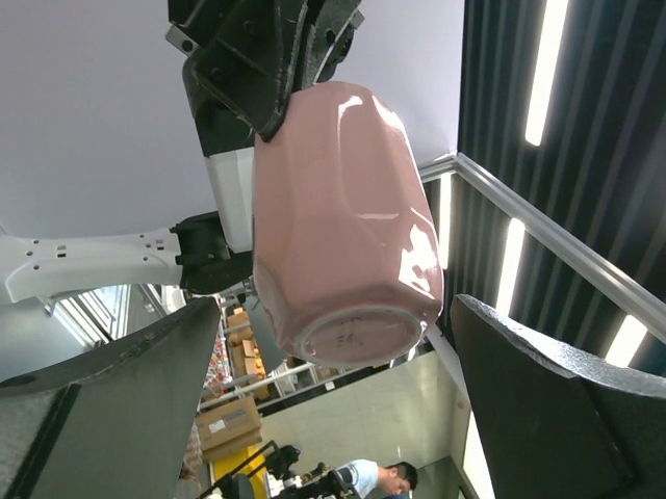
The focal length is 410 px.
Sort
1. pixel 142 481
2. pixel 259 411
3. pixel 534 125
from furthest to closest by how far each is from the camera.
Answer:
pixel 259 411, pixel 534 125, pixel 142 481

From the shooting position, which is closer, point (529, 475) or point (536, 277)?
point (529, 475)

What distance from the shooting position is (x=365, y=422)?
472.4cm

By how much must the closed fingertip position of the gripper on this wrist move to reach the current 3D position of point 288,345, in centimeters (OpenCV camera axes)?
(-1.4, 1.5, -0.9)

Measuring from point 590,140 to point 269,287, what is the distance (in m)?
2.462

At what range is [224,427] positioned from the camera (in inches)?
165.70

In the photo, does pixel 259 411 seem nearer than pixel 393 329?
No

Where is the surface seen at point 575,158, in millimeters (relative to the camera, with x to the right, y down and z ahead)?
(1362, -522, 2236)

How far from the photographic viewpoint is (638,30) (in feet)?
5.669

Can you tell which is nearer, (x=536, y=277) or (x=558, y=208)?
(x=558, y=208)

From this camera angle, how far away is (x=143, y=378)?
0.094 meters

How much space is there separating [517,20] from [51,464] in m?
2.866

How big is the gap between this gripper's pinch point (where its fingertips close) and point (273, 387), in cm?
483.5

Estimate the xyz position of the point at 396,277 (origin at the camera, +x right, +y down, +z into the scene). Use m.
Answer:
(0.020, 0.008, 0.129)

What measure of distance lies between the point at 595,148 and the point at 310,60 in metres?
2.397

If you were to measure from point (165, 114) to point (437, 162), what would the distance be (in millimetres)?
587

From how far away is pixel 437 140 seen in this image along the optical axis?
91.3 centimetres

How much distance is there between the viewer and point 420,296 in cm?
13.2

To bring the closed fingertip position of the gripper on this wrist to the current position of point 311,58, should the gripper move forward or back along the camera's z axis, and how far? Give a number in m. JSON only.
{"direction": "forward", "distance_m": 0.059}

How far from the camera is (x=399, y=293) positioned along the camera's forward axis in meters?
0.128

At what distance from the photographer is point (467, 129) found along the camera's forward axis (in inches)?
123.98

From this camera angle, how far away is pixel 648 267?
2.036 metres

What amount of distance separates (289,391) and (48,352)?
13.721ft

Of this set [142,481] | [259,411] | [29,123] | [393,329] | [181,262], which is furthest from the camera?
[259,411]

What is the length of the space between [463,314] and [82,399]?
106mm

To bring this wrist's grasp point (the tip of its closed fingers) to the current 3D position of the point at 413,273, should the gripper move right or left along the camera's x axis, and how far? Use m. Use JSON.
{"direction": "right", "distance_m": 0.029}

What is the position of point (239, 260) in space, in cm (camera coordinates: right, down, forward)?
(-12.2, 1.1, 52.9)
